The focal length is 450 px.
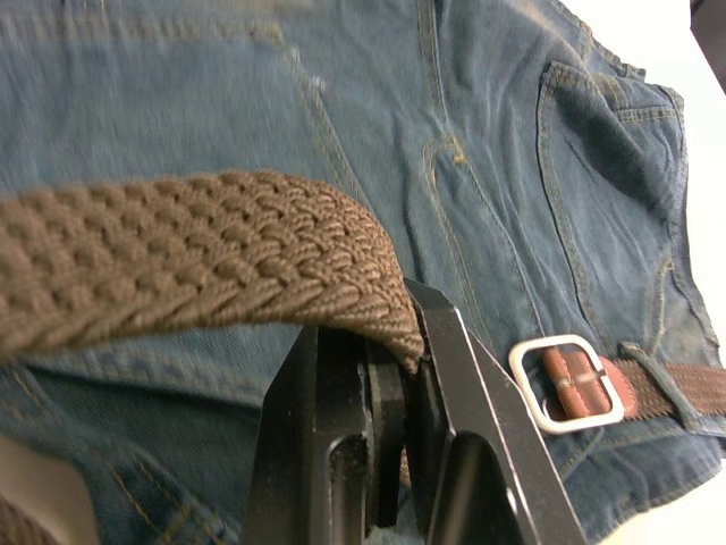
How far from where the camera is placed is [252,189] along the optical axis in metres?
0.06

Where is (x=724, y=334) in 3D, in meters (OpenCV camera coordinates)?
(0.293, 0.051, 0.356)

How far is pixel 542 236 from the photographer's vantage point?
278mm

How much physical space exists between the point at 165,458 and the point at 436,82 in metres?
0.25

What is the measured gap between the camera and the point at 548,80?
333 mm

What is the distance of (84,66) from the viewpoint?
179mm

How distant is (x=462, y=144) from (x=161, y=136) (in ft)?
0.55

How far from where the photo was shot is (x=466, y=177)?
257 millimetres

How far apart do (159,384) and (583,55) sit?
0.45 meters

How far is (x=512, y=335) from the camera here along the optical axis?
224mm

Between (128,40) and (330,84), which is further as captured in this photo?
(330,84)

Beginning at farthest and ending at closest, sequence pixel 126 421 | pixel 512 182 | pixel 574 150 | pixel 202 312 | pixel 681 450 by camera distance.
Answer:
1. pixel 574 150
2. pixel 512 182
3. pixel 681 450
4. pixel 126 421
5. pixel 202 312

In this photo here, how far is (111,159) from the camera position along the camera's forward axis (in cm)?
16.9

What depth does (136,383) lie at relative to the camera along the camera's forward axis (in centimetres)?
14.2

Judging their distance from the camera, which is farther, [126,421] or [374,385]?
[126,421]

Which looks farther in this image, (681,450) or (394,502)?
(681,450)

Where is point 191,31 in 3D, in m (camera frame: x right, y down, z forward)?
(-0.079, -0.112, 0.209)

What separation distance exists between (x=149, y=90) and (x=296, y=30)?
9.4cm

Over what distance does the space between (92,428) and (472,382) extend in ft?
0.40

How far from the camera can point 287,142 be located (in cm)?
20.9

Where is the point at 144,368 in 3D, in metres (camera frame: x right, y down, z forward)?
(-0.070, 0.031, 0.145)

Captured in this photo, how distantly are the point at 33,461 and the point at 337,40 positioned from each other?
0.782 ft

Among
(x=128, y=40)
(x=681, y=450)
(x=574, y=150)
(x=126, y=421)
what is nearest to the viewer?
(x=126, y=421)
